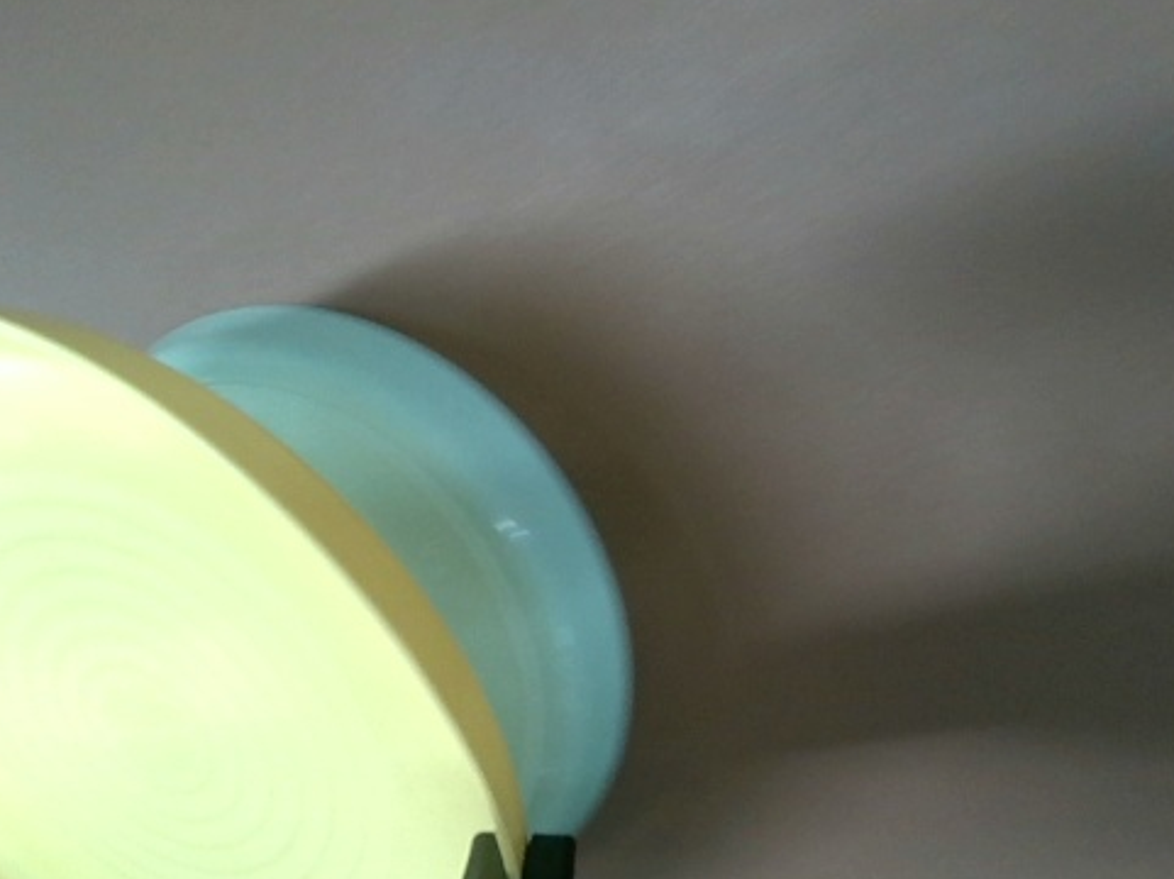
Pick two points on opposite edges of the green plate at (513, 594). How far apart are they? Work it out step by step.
True span: about 13.8 cm
Edge pixels: (276, 306), (623, 751)
Span in pixels = sqrt((623 - 276)^2 + (751 - 306)^2) = 564 px
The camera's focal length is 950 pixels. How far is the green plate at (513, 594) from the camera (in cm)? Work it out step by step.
Distance from the camera = focal length * true span / span in pixels = 950 * 13.8 / 564 = 23.2 cm
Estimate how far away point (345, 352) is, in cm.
22.3
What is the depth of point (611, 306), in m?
0.203
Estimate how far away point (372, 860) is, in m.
0.190
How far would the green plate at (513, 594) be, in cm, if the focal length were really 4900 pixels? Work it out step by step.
Distance from the camera = focal length * true span / span in pixels = 4900 * 13.8 / 564 = 119.9 cm
